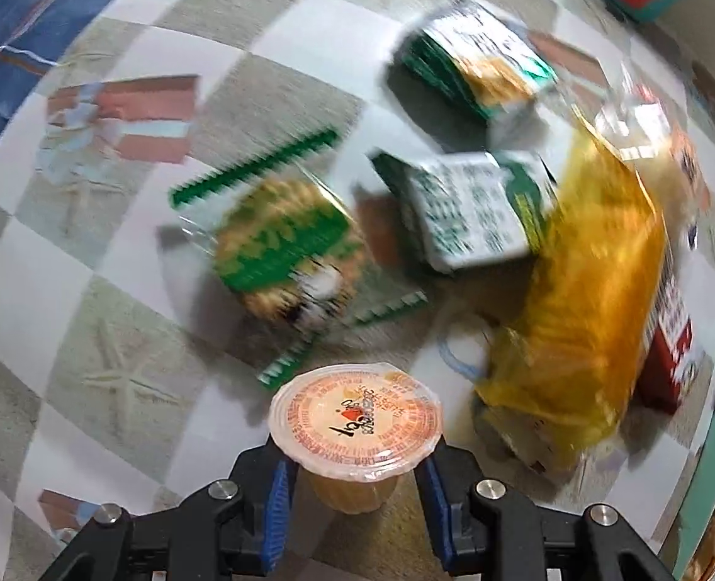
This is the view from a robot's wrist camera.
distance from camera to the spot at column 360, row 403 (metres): 0.107
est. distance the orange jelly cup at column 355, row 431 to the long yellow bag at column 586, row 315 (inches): 2.9
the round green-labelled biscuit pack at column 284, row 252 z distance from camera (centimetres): 12.6
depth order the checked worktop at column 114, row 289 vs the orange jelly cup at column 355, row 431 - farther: checked worktop
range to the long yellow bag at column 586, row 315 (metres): 0.099
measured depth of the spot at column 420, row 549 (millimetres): 136
